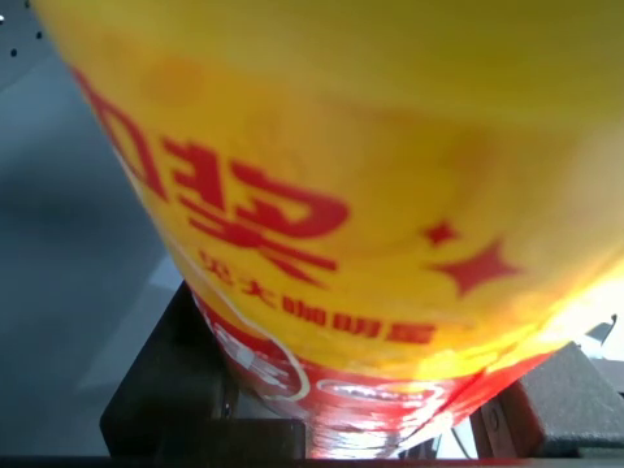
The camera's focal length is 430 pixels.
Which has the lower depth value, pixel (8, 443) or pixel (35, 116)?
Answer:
pixel (8, 443)
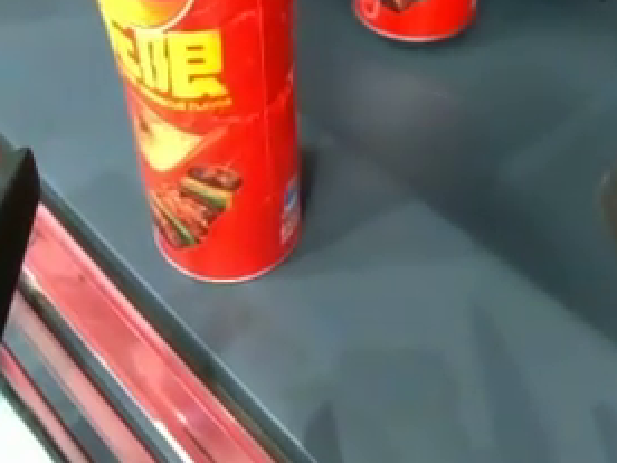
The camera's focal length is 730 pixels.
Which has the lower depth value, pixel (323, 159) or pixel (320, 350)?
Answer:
pixel (320, 350)
